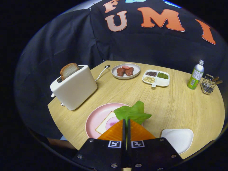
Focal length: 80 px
**Question:** Give the depth of the toaster at pixel <74, 86> relative to the camera. A rough figure will do. Don't use digits.
**Answer:** three hundred seventeen millimetres

**Question:** Next: the surface at <117, 47> or the pink plate at pixel <95, 116>, which is closer to the camera?
**Answer:** the pink plate at pixel <95, 116>

**Question:** I'm trying to tell which is farther from the camera, the bread slice at pixel <103, 125> or the meat plate at pixel <126, 71>.
**Answer:** the meat plate

**Question:** how far away is the surface at <160, 35> from the camera in this shot
A rough figure will do. Don't use digits.
**Answer:** four hundred fourteen millimetres

**Question:** Based on this photo, what's the distance between the pink plate at pixel <95, 116> and the toaster at pixel <74, 86>? A rough figure will do. Don't use digits.
**Answer:** one hundred sixty-nine millimetres

**Question:** the surface at <64, 92> further from lens than the surface at <140, 90>
True or false?
**Answer:** false

**Question:** Tell me the distance from the viewpoint to the surface at <101, 36>. A rough figure will do. Don't use digits.
**Answer:** eight hundred fifty-six millimetres

